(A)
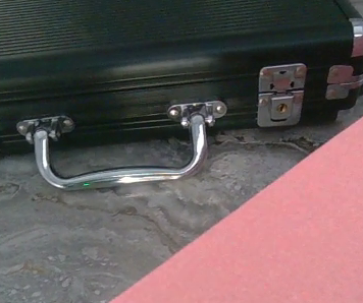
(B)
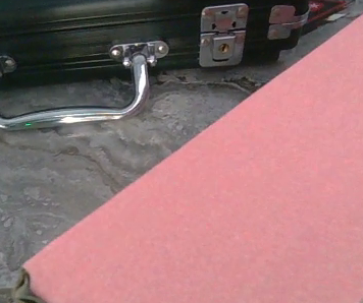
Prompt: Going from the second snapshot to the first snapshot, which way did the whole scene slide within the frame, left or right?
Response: Right

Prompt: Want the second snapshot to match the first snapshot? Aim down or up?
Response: Up

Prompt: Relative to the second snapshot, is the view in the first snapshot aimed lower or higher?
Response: Higher

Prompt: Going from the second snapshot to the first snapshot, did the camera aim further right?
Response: No

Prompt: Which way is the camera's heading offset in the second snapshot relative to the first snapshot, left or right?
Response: Right

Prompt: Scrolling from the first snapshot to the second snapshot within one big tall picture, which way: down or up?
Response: Down

